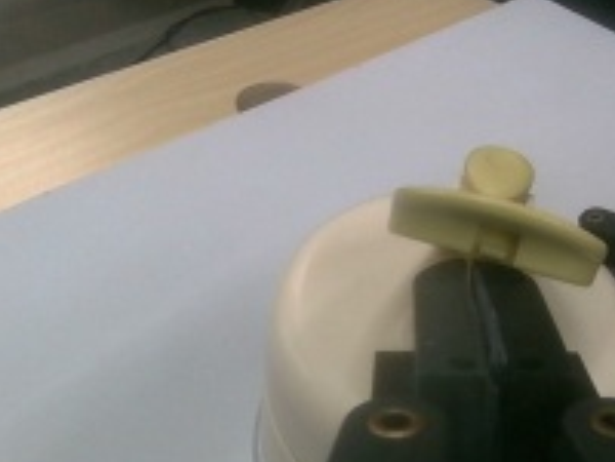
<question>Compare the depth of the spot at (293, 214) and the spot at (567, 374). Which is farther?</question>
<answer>The spot at (293, 214)</answer>
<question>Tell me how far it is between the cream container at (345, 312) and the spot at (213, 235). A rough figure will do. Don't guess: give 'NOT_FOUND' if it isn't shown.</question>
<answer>19 cm</answer>
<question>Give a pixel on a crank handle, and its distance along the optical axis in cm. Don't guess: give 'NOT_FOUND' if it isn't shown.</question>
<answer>(499, 229), 10 cm</answer>
